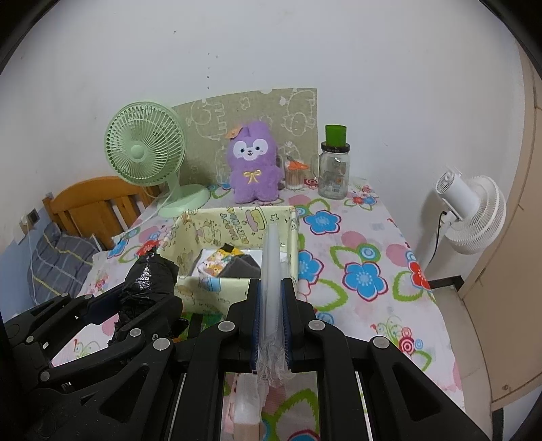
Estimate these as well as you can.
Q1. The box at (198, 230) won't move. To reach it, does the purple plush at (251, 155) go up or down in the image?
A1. down

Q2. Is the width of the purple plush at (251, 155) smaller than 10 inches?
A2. yes

